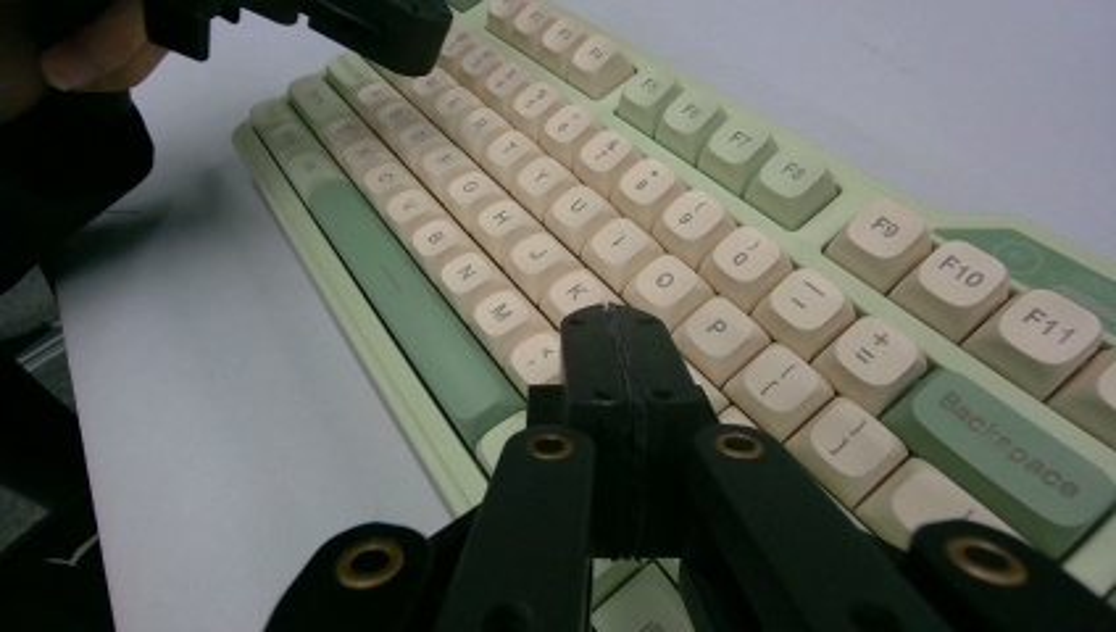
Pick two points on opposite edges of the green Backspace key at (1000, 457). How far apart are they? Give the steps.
Real size ≈ 1.7 cm
Edges: (973, 494), (1027, 423)
Size in the image = √((1027 - 973)² + (494 - 423)²) = 89 px
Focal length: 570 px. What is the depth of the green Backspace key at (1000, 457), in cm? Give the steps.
Distance = focal length × real size / size in the image = 570 × 1.7 / 89 = 10.9 cm
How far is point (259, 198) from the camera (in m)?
0.252
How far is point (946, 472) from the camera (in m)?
0.114
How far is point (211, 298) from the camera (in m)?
0.223
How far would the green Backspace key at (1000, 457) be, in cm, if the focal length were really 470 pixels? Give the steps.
Distance = focal length × real size / size in the image = 470 × 1.7 / 89 = 9.0 cm
